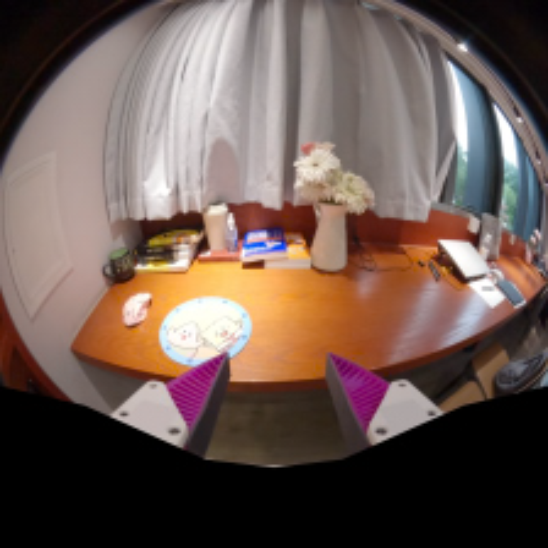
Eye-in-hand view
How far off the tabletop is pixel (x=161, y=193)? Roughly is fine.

approximately 27 centimeters

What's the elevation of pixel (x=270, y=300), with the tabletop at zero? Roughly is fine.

approximately 0 centimeters

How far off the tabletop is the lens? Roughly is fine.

approximately 35 centimeters

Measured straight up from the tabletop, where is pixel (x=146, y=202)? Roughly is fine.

approximately 25 centimeters

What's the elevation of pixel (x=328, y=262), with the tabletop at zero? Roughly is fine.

approximately 3 centimeters

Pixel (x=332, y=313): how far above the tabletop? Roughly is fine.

approximately 0 centimeters

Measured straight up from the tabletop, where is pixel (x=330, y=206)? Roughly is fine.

approximately 21 centimeters

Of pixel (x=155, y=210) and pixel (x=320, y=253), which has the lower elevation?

pixel (x=320, y=253)

